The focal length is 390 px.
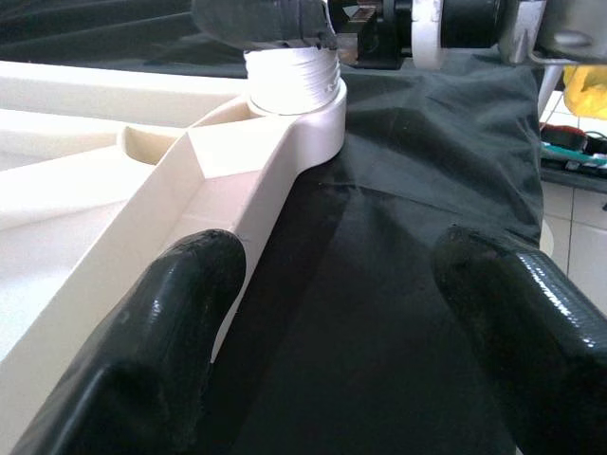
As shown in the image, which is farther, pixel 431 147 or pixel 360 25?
pixel 431 147

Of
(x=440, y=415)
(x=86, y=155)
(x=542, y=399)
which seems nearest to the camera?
(x=542, y=399)

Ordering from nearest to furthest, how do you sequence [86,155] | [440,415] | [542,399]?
[542,399], [440,415], [86,155]

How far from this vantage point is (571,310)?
2.40 inches

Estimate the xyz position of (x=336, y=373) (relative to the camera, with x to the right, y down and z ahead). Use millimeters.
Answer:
(12, 56, 149)

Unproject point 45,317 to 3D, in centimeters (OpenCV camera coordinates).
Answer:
(-7.8, 2.7, 11.5)

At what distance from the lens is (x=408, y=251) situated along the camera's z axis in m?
0.188

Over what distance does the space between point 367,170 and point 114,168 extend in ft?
0.457

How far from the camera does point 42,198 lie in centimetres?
19.5

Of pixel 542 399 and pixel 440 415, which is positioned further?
pixel 440 415

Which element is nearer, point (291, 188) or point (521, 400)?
point (521, 400)

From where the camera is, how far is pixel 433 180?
0.223 meters

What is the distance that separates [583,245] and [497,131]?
2.799ft

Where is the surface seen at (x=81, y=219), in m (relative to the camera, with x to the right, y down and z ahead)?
(-0.117, -0.004, 0.199)

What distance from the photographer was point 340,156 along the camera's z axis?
242 mm

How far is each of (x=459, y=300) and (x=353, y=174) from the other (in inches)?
5.94

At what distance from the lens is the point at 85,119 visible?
0.697ft

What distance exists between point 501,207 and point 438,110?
9.0 centimetres

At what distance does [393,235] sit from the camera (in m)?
0.195

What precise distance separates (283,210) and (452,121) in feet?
0.432

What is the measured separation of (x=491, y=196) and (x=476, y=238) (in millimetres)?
149

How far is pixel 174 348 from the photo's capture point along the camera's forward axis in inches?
2.39

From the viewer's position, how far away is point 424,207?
208mm
